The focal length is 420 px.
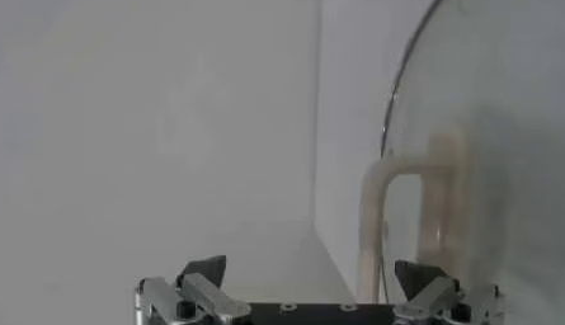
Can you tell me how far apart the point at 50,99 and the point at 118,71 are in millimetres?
94

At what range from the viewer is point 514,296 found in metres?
0.195

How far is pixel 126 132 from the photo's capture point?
56.5 cm

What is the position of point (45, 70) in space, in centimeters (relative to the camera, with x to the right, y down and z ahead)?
(-29.9, -11.5, 52.7)

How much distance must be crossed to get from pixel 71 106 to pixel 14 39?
99mm

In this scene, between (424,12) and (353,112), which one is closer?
(424,12)

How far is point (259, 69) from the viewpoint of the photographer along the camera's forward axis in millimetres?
568

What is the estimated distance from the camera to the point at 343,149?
1.583 feet

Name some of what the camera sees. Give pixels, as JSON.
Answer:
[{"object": "glass lid", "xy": [541, 133]}]

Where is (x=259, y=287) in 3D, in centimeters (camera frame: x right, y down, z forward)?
(-3.6, 19.7, 65.8)

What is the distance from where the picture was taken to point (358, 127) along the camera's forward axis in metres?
0.431

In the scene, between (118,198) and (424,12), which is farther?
(118,198)

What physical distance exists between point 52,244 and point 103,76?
250 mm

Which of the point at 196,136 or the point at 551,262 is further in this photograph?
the point at 196,136

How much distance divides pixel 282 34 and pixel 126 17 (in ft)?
0.652

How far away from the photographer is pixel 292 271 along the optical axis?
658mm

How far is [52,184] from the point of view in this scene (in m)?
0.568

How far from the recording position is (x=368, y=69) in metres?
0.396
